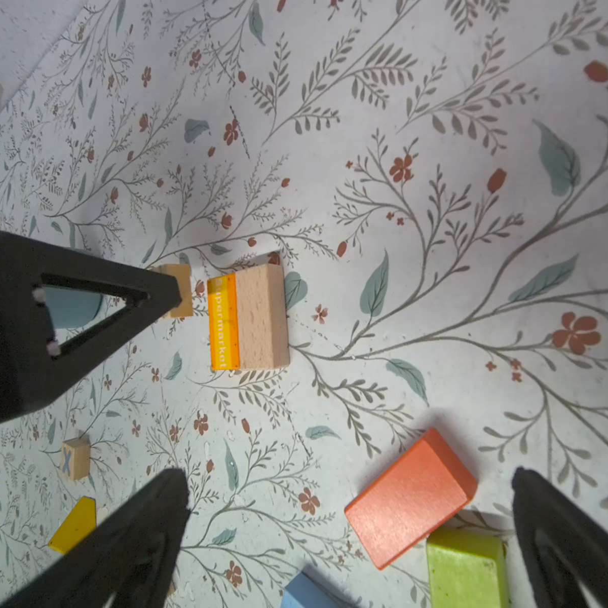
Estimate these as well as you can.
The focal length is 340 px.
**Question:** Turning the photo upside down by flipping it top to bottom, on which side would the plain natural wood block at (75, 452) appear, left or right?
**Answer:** Left.

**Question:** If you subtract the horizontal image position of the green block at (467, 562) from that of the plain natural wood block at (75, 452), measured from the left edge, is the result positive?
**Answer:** No.

